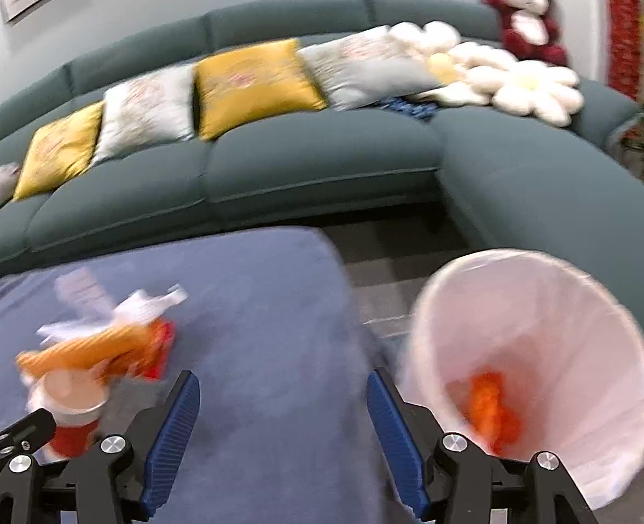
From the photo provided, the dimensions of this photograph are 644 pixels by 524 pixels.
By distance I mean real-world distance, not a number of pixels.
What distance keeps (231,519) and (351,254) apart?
96.8 cm

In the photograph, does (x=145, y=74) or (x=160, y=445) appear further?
(x=145, y=74)

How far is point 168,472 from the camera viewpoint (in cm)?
7.3

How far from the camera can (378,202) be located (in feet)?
3.31

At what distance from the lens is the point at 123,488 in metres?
0.06

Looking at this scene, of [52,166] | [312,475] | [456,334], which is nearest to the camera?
[312,475]

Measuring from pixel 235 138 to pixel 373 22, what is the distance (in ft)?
2.91

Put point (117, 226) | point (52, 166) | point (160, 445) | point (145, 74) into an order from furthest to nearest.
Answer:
point (145, 74)
point (52, 166)
point (117, 226)
point (160, 445)

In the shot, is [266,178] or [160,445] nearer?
[160,445]

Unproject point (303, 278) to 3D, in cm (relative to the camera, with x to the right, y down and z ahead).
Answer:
(-2.3, 2.1, 42.5)

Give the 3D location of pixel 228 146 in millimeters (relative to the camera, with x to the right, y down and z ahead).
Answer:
(-278, -359, 975)

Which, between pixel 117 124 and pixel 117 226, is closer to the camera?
pixel 117 226

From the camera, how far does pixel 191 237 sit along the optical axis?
1.00 metres

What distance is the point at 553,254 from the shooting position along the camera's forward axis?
51.8 cm

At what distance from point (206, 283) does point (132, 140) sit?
0.93 m

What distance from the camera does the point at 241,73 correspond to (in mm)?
1071

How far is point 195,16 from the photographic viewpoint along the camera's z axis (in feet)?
3.72

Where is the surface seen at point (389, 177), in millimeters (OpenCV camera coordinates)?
(194, -242, 938)

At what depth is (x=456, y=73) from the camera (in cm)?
120.2

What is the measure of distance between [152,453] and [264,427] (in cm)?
22.7

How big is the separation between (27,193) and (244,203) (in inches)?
39.09

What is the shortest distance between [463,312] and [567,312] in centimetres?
12.6

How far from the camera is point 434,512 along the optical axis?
6.3 cm
